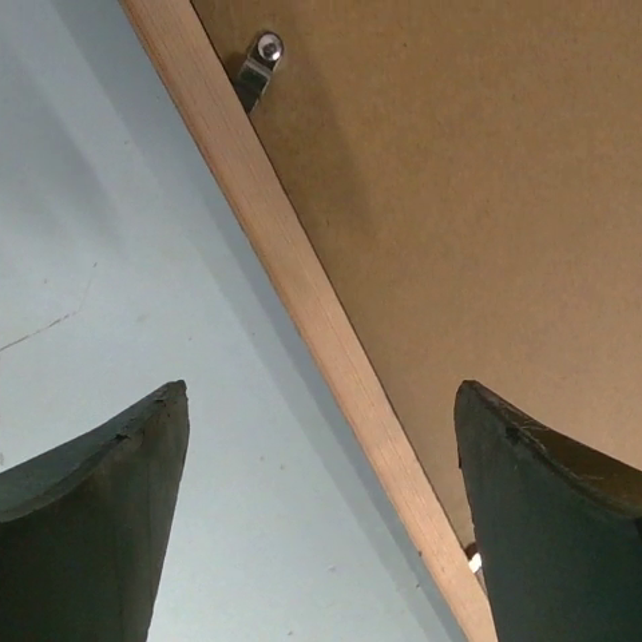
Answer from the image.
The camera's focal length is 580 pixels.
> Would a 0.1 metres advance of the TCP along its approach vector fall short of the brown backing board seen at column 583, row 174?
nope
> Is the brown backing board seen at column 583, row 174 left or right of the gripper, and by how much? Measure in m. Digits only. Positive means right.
0.08
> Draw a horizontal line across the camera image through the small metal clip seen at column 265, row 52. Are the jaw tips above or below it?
below
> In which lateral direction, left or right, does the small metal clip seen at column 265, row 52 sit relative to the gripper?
left
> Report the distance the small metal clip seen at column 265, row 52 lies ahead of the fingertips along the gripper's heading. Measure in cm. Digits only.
7
